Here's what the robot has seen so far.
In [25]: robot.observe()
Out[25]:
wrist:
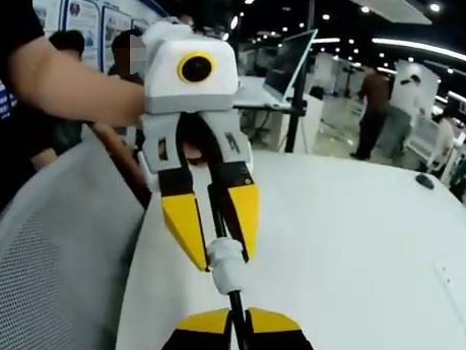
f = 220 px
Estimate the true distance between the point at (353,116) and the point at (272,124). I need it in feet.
Roughly 9.6 feet.

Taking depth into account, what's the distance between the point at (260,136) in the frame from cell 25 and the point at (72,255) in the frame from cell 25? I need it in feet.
Roughly 8.6 feet.

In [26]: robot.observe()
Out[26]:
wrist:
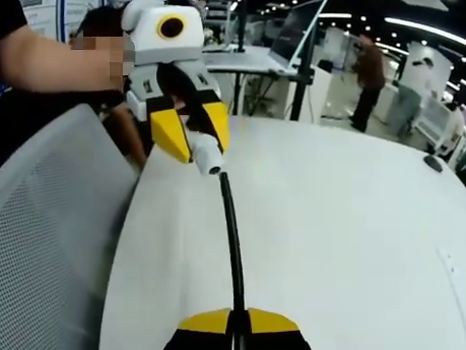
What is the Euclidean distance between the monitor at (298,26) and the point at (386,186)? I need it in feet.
Roughly 1.7 feet.

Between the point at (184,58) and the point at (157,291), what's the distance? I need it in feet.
Roughly 0.8 feet.

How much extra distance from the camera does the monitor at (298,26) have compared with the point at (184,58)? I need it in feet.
Roughly 1.0 feet.

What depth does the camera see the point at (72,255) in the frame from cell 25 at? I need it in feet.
Roughly 0.6 feet.

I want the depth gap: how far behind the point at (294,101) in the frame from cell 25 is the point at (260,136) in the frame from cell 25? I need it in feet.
Roughly 6.6 feet.

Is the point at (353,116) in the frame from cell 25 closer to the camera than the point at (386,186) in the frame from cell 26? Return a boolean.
False

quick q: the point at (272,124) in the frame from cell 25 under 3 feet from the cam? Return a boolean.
False

